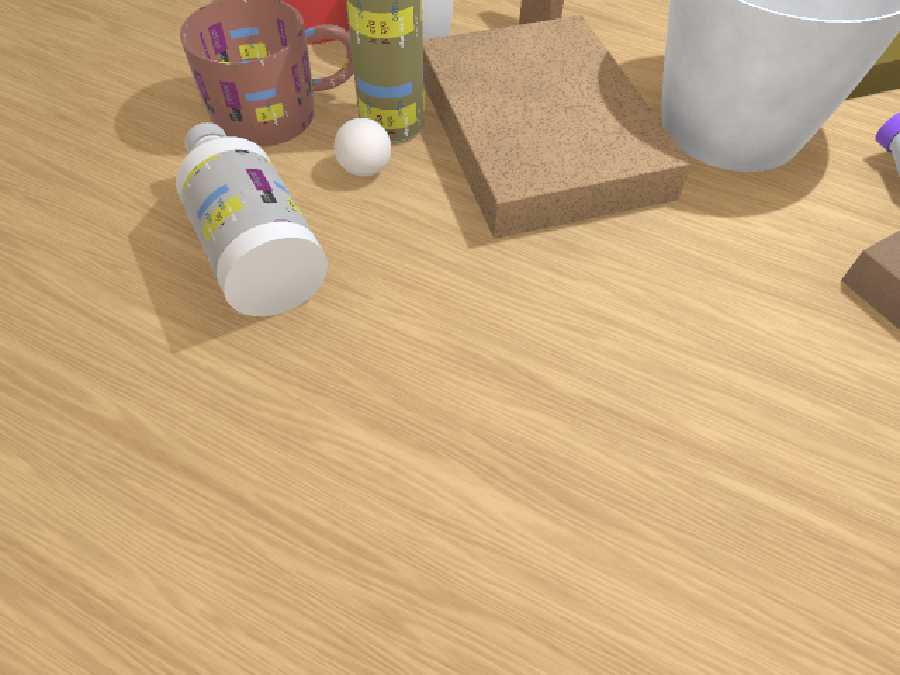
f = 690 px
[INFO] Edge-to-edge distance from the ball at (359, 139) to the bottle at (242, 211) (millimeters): 50 millimetres
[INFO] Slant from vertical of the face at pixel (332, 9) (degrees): 0 degrees
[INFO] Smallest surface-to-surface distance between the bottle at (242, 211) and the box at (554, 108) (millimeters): 121 millimetres
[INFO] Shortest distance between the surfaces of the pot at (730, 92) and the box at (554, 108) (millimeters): 19 millimetres
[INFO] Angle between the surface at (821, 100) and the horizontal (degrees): 80 degrees
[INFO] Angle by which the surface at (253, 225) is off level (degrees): 4 degrees
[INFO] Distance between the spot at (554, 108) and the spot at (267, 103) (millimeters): 217 millimetres
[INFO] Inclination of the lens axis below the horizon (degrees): 55 degrees
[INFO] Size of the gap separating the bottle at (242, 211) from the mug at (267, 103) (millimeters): 24 millimetres
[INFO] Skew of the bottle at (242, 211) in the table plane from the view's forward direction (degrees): 30 degrees
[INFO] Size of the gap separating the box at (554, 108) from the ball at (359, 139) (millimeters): 51 millimetres
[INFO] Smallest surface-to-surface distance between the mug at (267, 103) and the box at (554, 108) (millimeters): 54 millimetres
